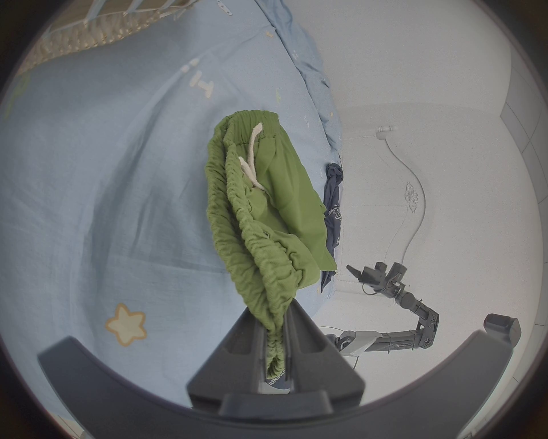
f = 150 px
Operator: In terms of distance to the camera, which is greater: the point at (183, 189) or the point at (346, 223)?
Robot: the point at (346, 223)
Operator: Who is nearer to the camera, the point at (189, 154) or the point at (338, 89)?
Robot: the point at (189, 154)
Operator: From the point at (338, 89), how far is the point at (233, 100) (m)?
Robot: 1.767 metres
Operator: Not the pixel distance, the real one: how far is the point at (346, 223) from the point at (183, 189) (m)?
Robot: 1.068 metres
